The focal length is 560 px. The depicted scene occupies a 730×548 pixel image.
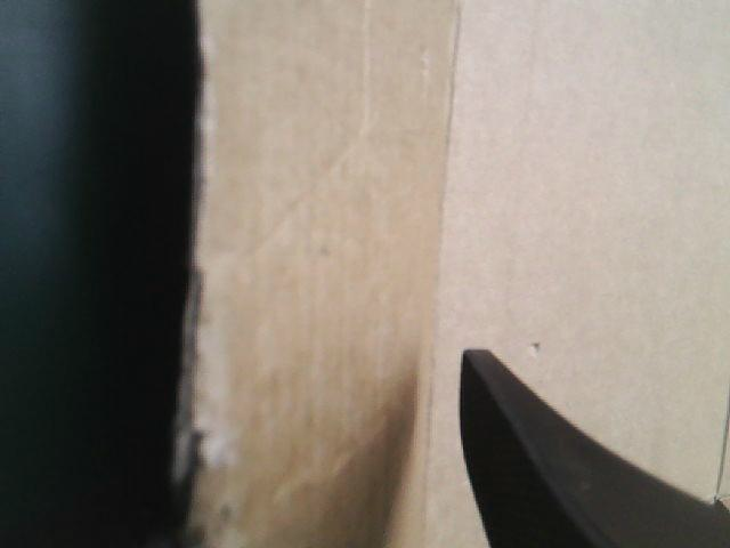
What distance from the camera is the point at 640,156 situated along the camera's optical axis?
202mm

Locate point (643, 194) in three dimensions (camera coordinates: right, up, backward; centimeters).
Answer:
(10.2, 1.9, -20.5)

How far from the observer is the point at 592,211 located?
0.621ft

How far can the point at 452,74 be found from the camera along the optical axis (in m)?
0.15

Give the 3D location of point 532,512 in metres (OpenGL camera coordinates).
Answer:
(0.023, -0.035, -0.075)

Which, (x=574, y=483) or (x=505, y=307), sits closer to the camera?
(x=574, y=483)

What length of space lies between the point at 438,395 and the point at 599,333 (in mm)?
74

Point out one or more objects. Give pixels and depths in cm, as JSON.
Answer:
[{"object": "box", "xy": [570, 171], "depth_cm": 18.1}]

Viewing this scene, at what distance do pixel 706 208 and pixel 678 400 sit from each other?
7.9cm

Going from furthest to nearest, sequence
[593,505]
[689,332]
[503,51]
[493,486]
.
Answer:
[689,332]
[503,51]
[493,486]
[593,505]

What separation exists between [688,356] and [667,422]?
2.8 cm

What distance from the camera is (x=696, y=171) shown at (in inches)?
8.67

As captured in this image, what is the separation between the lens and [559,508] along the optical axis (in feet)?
0.21

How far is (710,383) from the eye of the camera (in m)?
0.25

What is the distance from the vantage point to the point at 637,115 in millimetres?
198

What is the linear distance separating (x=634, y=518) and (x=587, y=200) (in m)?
0.14

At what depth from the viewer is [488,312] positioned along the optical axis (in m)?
0.17

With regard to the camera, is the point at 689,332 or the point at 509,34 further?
the point at 689,332
